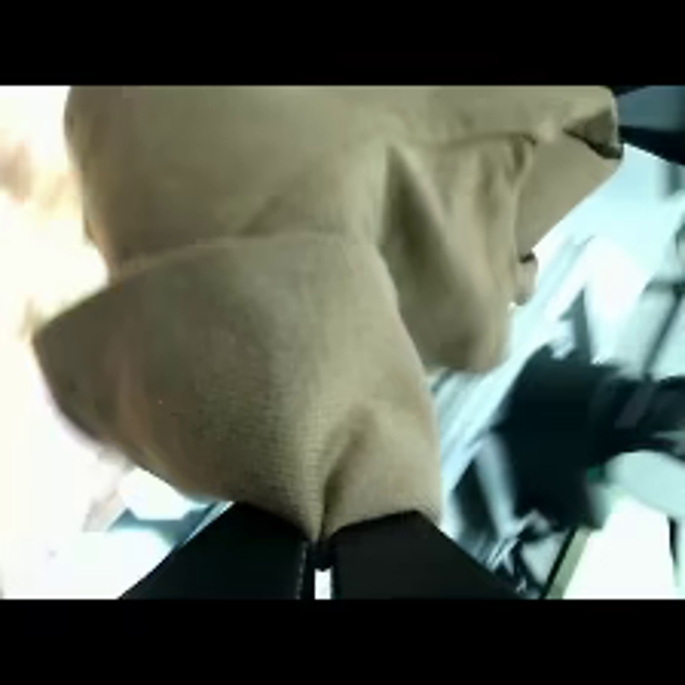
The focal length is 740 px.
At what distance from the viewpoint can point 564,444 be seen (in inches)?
21.05

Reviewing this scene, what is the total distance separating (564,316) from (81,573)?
45.8 centimetres

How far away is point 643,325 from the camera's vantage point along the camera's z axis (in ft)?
2.789

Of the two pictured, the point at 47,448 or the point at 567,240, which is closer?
the point at 47,448

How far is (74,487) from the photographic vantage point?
30.4 cm

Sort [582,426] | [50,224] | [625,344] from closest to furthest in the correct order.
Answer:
[50,224] < [582,426] < [625,344]

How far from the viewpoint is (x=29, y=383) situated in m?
0.271

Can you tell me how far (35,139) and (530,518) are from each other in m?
0.526

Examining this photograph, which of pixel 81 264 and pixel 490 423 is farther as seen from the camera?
pixel 490 423

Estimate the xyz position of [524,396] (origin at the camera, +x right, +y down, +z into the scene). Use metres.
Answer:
(0.155, 0.032, 0.555)

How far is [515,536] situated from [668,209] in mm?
454

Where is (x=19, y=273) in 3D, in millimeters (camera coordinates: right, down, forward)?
(-104, -28, 255)

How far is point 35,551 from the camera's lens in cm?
30.0

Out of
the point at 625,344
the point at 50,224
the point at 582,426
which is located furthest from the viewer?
the point at 625,344

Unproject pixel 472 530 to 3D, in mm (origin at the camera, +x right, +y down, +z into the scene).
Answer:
(122, 140, 583)

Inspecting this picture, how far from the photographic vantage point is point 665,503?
50.4cm

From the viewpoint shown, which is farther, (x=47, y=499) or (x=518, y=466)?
(x=518, y=466)

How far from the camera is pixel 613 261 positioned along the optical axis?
72.2 cm

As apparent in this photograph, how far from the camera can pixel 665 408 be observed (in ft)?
1.681

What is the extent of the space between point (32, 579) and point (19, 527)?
2.7cm

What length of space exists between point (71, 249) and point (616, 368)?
0.419 metres

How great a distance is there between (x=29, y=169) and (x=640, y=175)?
0.669 metres

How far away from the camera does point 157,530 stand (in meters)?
0.341
